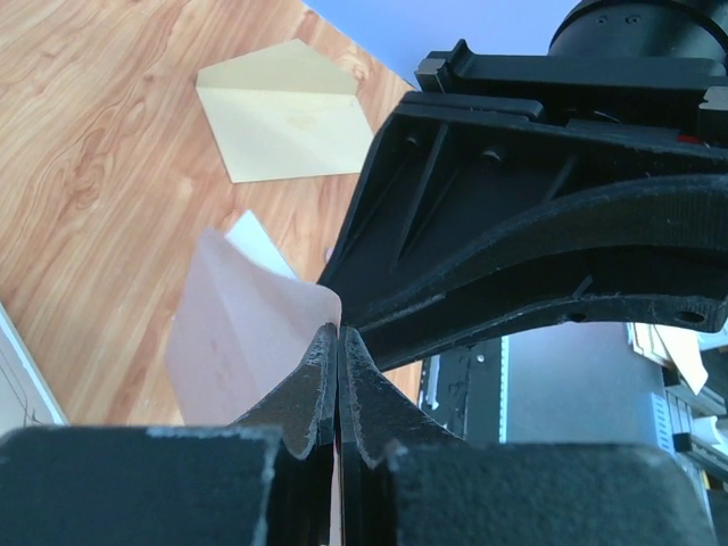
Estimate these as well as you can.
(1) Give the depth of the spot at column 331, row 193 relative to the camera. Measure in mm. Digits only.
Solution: 548
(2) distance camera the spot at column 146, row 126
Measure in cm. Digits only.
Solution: 43.9
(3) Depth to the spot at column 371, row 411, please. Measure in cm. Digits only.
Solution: 8.4
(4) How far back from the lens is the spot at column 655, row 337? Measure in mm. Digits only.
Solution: 851
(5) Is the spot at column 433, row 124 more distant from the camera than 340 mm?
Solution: no
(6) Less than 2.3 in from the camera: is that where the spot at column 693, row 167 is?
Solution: no
